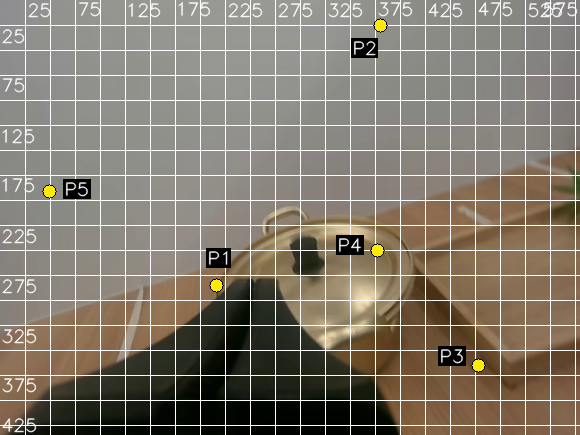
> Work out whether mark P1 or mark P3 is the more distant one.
Mark P1
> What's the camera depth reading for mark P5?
16.6 inches
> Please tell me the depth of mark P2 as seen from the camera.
17.0 inches
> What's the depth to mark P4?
12.3 inches
